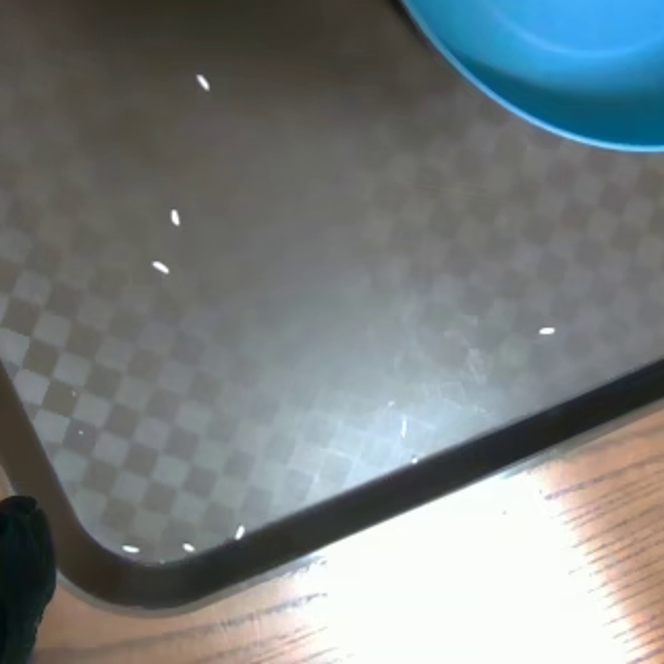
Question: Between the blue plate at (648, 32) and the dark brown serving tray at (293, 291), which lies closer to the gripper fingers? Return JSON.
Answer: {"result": "dark brown serving tray"}

